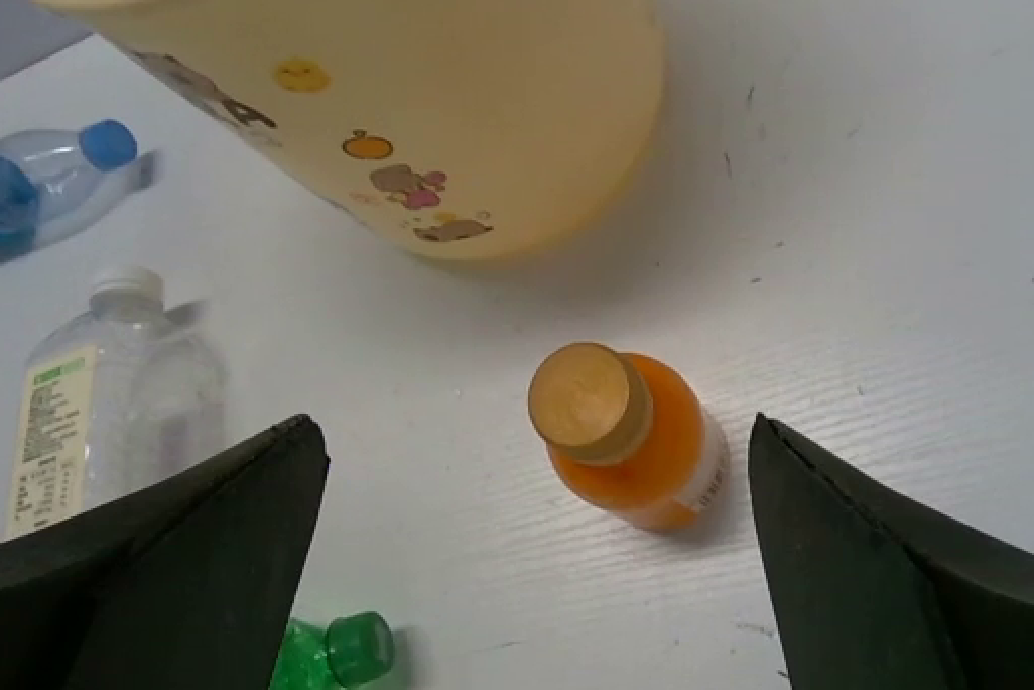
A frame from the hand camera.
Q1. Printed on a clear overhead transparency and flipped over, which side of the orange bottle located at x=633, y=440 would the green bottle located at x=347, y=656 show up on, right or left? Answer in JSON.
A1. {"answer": "right"}

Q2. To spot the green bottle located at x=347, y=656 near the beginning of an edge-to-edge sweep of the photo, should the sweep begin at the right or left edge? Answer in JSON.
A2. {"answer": "left"}

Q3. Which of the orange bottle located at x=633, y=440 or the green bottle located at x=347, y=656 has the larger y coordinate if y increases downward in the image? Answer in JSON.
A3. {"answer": "the green bottle"}

